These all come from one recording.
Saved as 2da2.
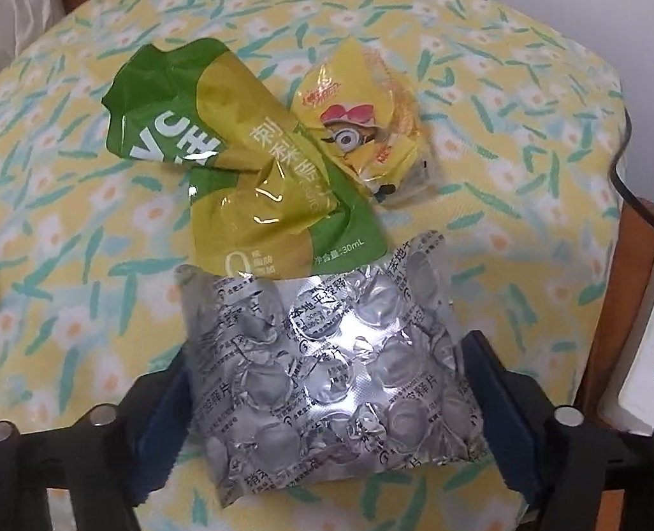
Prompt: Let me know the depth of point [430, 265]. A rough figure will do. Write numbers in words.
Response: eleven centimetres

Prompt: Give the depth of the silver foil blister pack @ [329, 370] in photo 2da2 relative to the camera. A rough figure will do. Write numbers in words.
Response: ten centimetres

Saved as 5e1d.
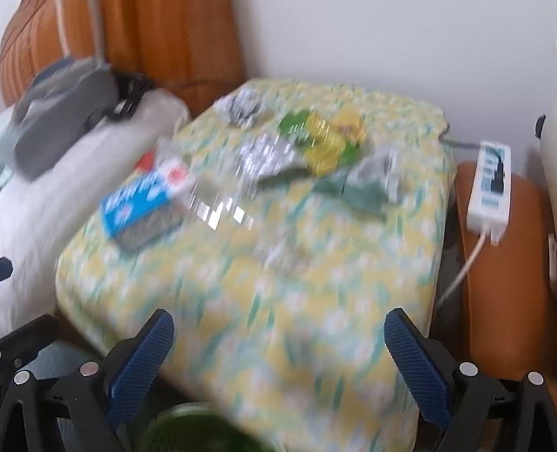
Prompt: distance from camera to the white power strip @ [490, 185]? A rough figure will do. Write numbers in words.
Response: twenty-eight centimetres

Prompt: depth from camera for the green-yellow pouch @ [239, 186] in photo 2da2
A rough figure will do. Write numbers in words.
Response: fourteen centimetres

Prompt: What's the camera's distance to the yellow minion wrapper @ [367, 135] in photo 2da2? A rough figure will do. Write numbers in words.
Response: thirteen centimetres

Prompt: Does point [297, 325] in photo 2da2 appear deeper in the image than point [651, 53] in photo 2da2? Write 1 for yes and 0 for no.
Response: 0

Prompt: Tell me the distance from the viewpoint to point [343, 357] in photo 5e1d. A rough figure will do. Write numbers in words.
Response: eighteen centimetres

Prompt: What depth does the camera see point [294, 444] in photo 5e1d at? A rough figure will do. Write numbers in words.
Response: fifteen centimetres

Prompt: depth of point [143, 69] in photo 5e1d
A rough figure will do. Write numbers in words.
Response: forty-four centimetres

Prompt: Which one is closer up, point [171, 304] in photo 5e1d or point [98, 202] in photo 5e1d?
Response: point [171, 304] in photo 5e1d

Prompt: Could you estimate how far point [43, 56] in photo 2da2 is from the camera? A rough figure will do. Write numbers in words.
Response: nineteen centimetres

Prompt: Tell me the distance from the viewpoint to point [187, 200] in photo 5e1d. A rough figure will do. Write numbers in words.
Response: twenty-six centimetres

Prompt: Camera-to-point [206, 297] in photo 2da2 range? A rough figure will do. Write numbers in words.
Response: eleven centimetres

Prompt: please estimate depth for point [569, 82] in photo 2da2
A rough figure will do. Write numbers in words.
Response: nineteen centimetres

